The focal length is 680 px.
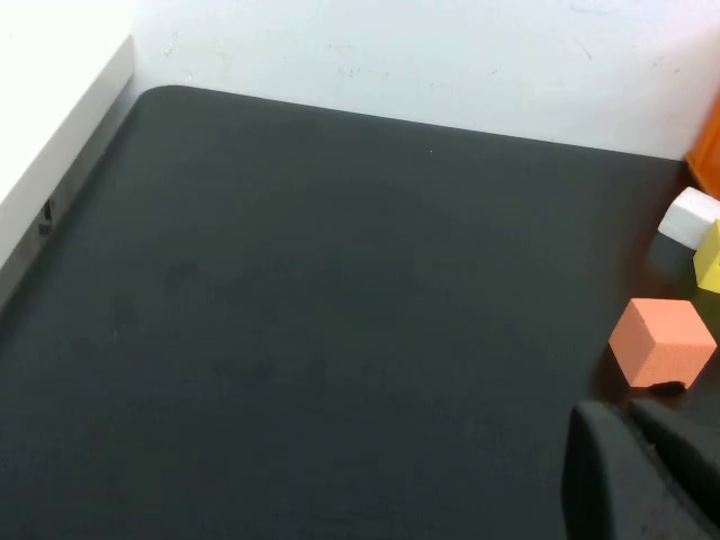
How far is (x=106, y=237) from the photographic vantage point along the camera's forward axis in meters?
0.427

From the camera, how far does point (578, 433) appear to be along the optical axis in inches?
4.22

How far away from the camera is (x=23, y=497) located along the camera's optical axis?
0.290m

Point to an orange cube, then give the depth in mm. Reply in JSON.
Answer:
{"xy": [663, 343], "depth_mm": 366}

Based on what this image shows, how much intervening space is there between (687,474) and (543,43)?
1.730 ft

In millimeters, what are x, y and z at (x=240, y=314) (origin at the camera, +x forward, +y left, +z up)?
(391, 67, -20)

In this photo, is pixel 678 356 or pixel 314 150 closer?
pixel 678 356

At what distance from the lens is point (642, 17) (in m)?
0.536

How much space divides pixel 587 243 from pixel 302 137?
9.39 inches

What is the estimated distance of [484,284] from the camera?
0.442 meters

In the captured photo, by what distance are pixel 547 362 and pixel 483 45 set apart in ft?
0.961

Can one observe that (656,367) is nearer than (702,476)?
No

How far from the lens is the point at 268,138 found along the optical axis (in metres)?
0.547

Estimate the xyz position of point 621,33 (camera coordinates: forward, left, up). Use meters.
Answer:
(0.545, -0.211, 0.197)

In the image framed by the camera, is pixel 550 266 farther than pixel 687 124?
No

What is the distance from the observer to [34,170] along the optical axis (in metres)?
0.426

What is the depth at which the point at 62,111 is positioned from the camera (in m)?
0.478

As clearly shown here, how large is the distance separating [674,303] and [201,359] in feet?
0.878
